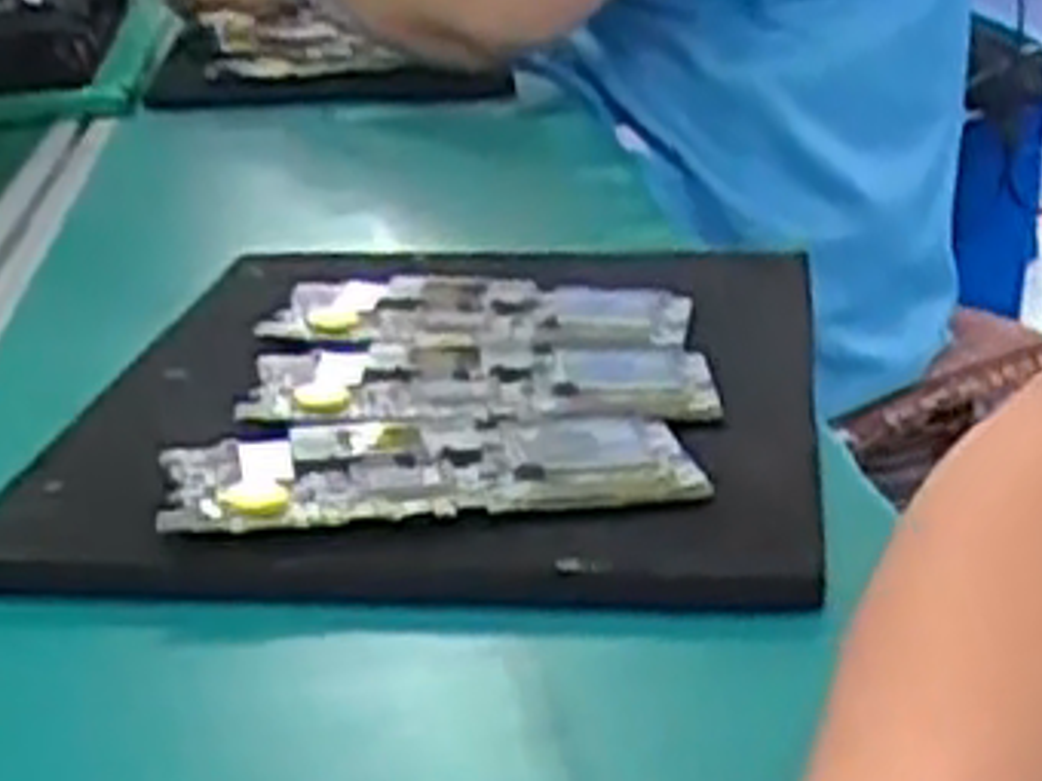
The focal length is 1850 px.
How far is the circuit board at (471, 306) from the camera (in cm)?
72.9
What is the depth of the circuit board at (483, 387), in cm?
65.4
